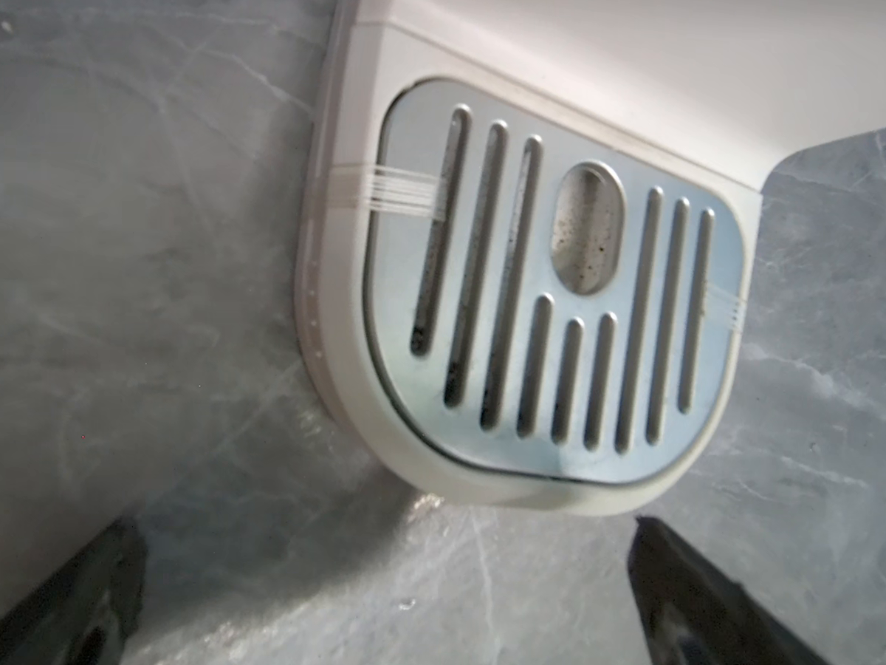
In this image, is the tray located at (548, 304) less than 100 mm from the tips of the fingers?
yes

